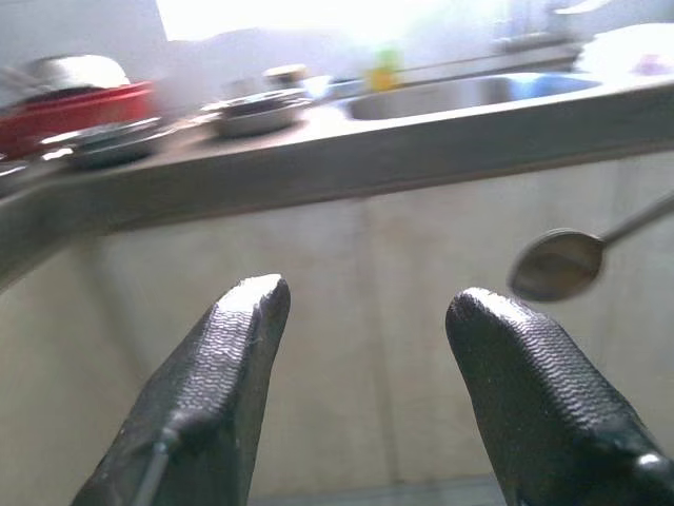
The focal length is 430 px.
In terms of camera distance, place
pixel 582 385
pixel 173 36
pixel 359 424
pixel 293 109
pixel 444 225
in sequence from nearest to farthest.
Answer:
pixel 582 385, pixel 444 225, pixel 293 109, pixel 359 424, pixel 173 36

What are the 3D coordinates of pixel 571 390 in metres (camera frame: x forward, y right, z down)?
(0.061, 0.034, 0.020)

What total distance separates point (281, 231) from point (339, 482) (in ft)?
1.92

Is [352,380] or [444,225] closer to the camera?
[444,225]

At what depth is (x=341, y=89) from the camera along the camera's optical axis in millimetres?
972

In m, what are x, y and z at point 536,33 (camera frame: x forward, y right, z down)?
(0.916, 0.425, -0.469)

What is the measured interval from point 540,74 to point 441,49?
0.25m

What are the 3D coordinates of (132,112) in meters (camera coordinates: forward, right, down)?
(0.907, -0.439, -0.295)

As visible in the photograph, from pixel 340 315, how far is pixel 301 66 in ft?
2.09

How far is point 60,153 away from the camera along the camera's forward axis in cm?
61.2

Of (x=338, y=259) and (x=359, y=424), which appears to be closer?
(x=338, y=259)

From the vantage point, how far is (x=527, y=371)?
68mm

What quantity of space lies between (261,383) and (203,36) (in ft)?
3.58

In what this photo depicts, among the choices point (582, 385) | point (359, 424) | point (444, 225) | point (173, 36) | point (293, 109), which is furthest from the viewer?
point (173, 36)

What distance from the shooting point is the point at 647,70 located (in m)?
0.69

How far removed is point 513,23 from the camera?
2.983 feet

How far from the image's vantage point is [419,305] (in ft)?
2.27

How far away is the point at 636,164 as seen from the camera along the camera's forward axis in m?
0.59

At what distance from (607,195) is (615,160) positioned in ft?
0.17

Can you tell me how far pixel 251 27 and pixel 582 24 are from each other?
78.6 cm

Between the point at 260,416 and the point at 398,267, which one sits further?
the point at 398,267

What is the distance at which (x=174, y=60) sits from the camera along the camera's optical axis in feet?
3.31

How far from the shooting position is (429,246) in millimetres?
644
